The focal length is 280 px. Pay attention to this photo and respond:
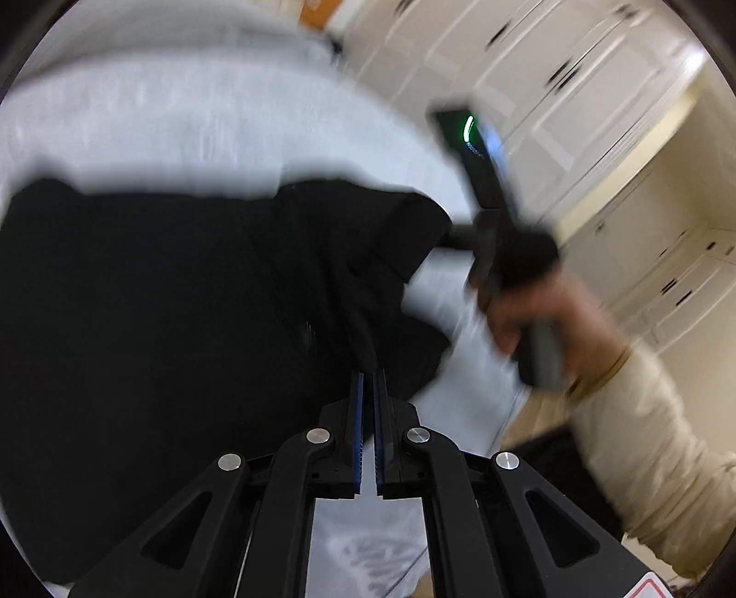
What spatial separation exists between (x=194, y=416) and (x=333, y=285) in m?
0.110

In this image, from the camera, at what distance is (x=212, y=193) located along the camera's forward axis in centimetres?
18.6

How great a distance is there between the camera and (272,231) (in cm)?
18.3

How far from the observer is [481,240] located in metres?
0.146

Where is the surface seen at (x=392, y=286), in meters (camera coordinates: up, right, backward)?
(0.014, 0.014, -0.177)

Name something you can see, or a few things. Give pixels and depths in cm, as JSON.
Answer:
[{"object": "white butterfly-print bed", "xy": [184, 115], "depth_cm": 23.0}]

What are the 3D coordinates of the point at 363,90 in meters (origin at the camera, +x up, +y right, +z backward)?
(1.467, -0.047, -1.498)

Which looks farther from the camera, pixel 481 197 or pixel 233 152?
pixel 233 152

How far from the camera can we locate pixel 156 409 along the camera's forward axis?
95 mm

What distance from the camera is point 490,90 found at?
3.391ft

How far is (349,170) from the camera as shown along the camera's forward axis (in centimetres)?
33.5

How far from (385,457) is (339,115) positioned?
2.021ft

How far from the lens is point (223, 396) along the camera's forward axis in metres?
0.118

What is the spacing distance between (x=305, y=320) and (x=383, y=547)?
138 millimetres

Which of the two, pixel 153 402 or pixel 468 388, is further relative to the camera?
pixel 468 388

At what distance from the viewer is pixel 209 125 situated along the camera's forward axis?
0.242 meters

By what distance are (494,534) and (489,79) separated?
1.663 metres

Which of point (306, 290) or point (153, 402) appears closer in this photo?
point (153, 402)
